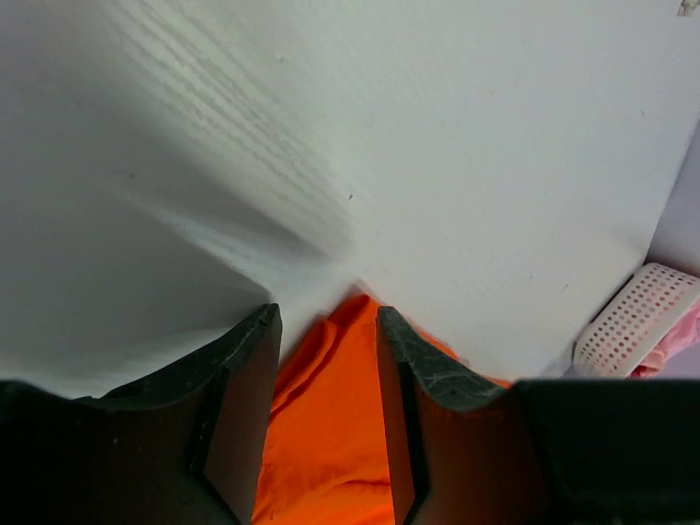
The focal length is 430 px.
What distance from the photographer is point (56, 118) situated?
0.079m

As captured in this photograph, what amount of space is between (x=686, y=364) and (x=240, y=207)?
3.529ft

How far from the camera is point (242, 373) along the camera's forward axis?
0.100 m

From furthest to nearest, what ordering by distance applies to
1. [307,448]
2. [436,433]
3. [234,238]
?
[307,448]
[234,238]
[436,433]

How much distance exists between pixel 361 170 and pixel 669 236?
26.46 inches

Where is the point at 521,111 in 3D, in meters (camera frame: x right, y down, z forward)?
(0.075, -0.066, 0.179)

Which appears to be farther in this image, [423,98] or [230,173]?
[423,98]

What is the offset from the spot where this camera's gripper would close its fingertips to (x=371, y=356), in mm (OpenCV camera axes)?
(19, 26, 57)

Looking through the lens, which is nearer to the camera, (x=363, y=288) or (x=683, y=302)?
(x=363, y=288)

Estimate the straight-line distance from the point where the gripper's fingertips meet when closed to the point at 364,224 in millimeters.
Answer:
36

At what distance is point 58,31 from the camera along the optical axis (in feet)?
0.235

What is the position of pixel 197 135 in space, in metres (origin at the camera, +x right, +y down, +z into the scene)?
(-0.033, -0.030, 0.097)

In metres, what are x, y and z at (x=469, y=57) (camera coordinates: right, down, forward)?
(0.042, -0.069, 0.140)

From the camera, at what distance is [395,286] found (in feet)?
0.652

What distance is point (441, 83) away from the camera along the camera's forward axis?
0.139 m

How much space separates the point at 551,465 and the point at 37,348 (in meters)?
0.115

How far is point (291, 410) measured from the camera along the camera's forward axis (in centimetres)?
18.5

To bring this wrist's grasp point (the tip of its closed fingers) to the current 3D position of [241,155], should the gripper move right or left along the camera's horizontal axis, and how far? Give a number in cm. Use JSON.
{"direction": "left", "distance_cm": 2.0}

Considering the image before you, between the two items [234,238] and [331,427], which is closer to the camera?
[234,238]

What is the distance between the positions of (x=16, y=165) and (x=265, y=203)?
0.189ft

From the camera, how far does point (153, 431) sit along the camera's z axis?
0.184 ft

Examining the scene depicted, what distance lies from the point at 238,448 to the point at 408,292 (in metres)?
0.129

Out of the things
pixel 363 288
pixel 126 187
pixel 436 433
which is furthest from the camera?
pixel 363 288

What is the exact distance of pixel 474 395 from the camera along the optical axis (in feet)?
0.237

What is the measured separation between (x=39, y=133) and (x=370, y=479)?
33.7cm

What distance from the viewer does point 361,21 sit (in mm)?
107

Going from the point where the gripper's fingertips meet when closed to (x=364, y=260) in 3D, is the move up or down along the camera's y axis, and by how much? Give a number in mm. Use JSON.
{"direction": "up", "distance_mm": 19}
